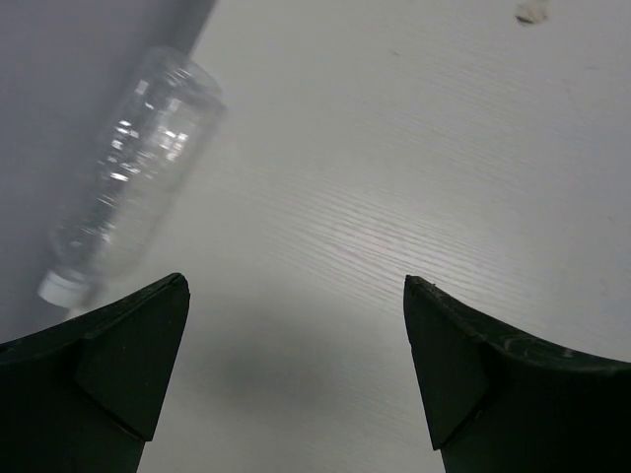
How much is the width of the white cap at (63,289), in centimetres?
2.0 cm
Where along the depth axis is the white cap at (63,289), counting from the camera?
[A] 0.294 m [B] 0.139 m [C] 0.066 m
[A] 0.294 m
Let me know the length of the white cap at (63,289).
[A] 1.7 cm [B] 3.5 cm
[B] 3.5 cm
